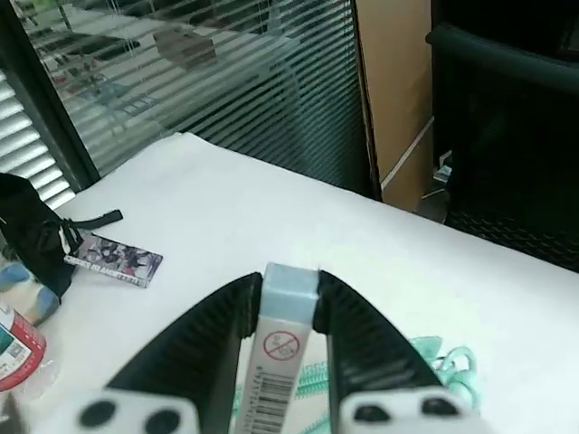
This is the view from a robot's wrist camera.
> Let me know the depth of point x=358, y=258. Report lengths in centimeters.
49.4 centimeters.
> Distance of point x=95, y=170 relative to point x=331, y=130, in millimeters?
743 millimeters.
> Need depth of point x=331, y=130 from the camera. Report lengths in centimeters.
126.5 centimeters.
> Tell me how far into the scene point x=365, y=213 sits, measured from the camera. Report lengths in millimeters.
551 millimeters.
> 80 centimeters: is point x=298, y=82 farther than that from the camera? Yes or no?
Yes.
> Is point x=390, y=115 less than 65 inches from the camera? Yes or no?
Yes.
